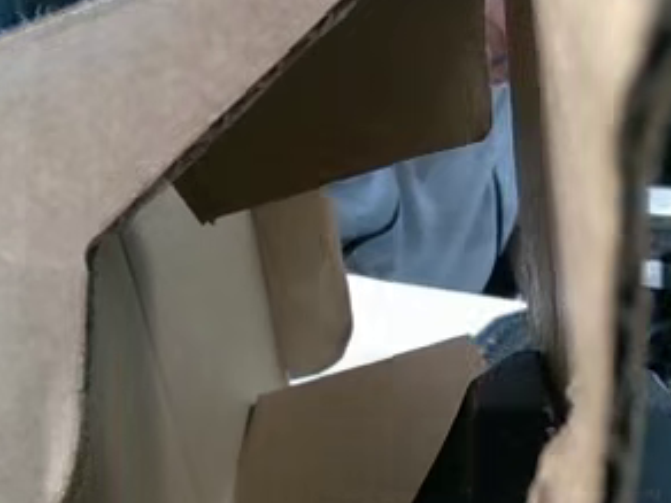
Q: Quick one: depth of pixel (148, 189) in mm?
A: around 56 mm
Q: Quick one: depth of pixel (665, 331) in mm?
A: around 223 mm
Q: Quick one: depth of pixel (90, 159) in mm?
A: around 57 mm
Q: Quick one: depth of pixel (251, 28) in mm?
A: around 58 mm
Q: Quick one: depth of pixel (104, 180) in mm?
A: around 57 mm
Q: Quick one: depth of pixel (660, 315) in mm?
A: around 221 mm
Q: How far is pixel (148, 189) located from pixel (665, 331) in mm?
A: around 193 mm
